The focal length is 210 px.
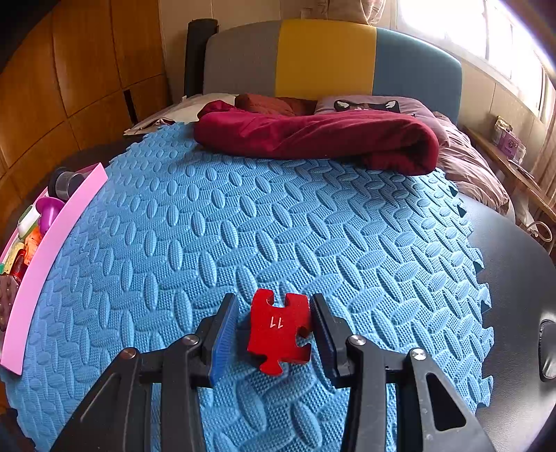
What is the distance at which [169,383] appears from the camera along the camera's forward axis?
1.98 inches

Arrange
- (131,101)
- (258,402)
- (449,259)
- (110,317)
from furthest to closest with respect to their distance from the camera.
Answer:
1. (131,101)
2. (449,259)
3. (110,317)
4. (258,402)

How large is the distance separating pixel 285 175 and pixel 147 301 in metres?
0.176

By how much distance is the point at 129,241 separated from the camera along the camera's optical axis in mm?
162

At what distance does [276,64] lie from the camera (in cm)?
62.9

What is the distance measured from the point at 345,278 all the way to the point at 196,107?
64.1 centimetres

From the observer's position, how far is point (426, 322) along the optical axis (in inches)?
4.44

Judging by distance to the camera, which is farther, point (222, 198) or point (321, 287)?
point (222, 198)

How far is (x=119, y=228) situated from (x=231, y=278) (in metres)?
0.136

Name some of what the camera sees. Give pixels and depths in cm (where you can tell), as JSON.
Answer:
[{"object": "tray", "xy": [52, 250]}, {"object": "blue foam mat", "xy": [278, 216], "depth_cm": 17.8}, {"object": "cat pillow", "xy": [365, 104], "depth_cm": 50.9}, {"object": "dark red blanket", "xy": [313, 139], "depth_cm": 21.6}]

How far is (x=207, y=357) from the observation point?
6.7 cm

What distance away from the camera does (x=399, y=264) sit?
14.5cm

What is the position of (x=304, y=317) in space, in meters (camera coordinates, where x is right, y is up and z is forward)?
(0.016, -0.039, 0.107)

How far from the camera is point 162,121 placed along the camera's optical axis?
457 mm

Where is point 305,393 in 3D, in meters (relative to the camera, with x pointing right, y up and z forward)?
(0.017, -0.081, 0.093)

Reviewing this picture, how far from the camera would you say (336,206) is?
0.186m

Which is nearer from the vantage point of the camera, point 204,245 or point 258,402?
point 258,402

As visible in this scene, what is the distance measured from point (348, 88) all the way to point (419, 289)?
0.785m
